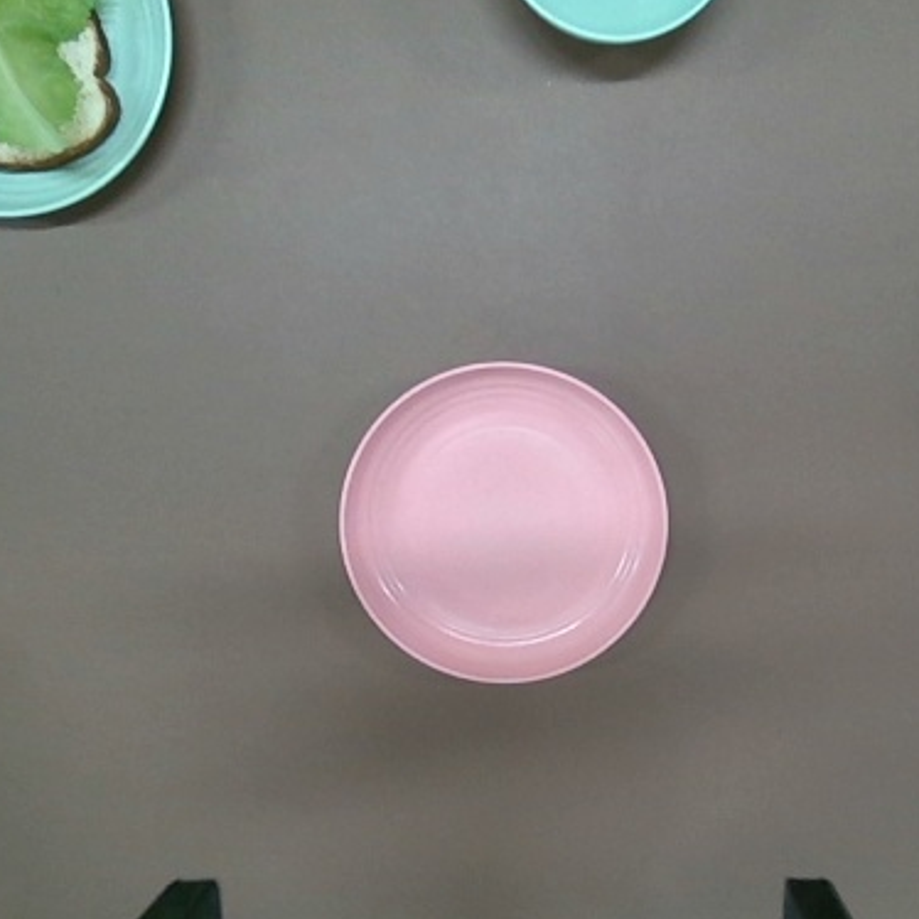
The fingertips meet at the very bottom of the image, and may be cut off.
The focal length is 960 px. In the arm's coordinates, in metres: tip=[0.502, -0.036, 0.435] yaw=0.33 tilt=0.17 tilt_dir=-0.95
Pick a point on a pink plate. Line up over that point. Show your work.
Pink plate: at (504, 522)
Spot straight below the gripper: (513, 469)
Offset right in the picture ~ -0.006 m
Offset up in the picture ~ -0.033 m
Picture right, in the arm's axes = (cos(yaw), sin(yaw)) = (cos(0.33), sin(0.33)) = (0.946, 0.324)
Picture up, in the arm's axes = (-sin(yaw), cos(yaw)) = (-0.324, 0.946)
Move = offset right * picture right + offset up * picture up = -0.006 * (0.946, 0.324) + (-0.033) * (-0.324, 0.946) = (0.005, -0.033) m
Target = tip + move = (0.502, -0.036) + (0.005, -0.033) = (0.507, -0.069) m
Length of the move = sqrt(0.005**2 + (-0.033)**2) = 0.033 m
Lined up already (within 0.02 m)? 0.033 >= 0.02, so no
